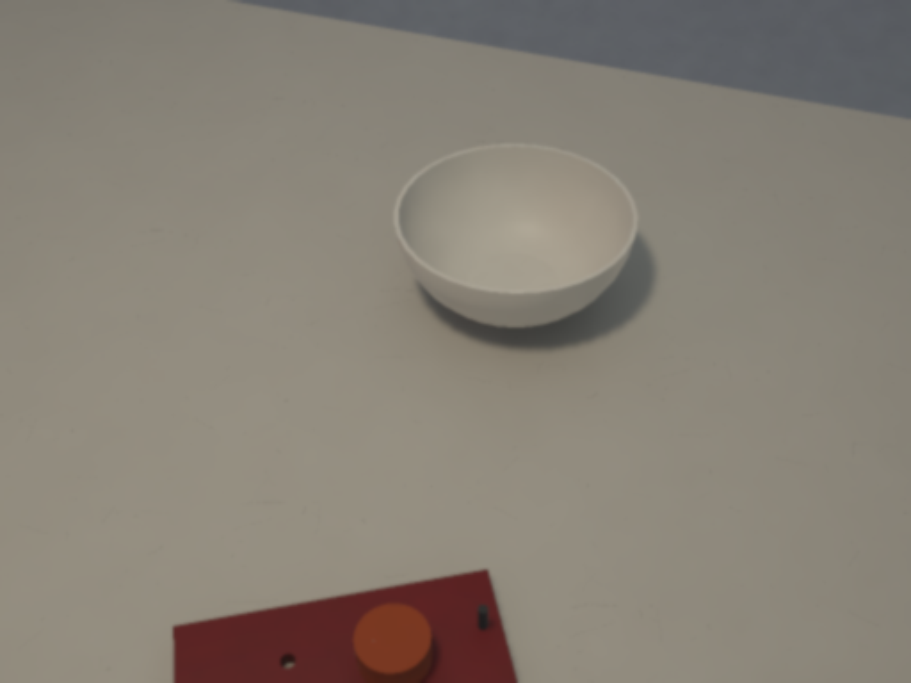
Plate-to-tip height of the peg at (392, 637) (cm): 2.1
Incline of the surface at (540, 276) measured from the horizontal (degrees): 0
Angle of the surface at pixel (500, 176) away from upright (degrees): 20
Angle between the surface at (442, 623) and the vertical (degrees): 90
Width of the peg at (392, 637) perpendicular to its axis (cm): 4.2
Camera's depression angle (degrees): 44
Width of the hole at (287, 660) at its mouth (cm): 0.9
